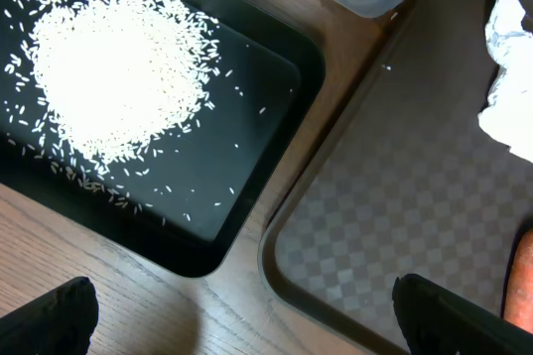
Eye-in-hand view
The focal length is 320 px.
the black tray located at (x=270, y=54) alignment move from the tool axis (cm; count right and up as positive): [+2.1, +5.0]
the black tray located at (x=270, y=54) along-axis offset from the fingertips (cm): 19.3
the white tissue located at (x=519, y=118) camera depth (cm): 24.3
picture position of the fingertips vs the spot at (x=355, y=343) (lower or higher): higher
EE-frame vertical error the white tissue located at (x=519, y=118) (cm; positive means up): +0.7
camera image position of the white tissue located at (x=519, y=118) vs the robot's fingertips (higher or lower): higher
